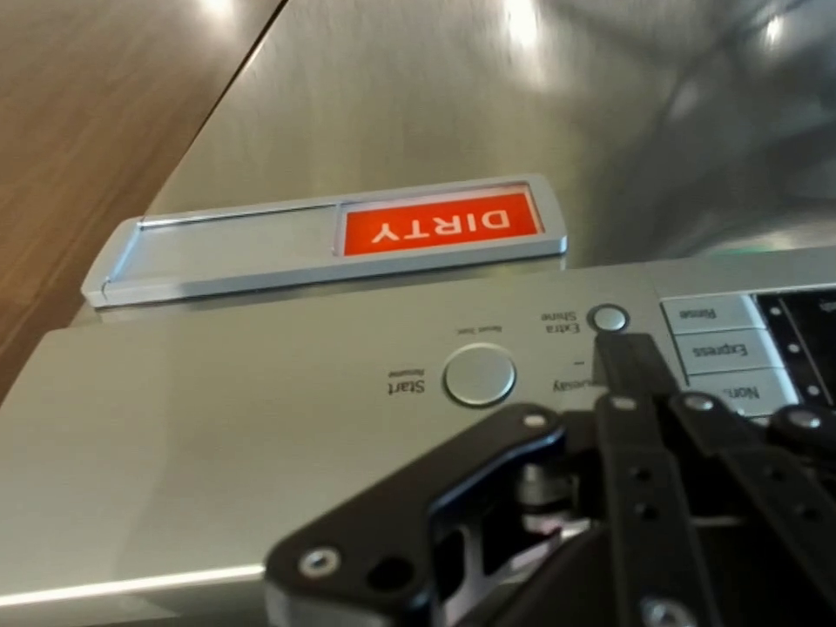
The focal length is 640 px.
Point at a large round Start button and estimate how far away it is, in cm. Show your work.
Location: (479, 375)
Endpoints: (443, 375), (515, 375)
Size in the image = 515 - 443 = 72 px
Physical size ≈ 2.1 cm
Distance from the camera = focal length · physical size / size in the image = 640 · 2.1 / 72 = 18.7 cm
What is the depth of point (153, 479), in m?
0.174
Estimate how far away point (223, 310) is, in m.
0.218
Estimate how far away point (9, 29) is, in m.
0.551
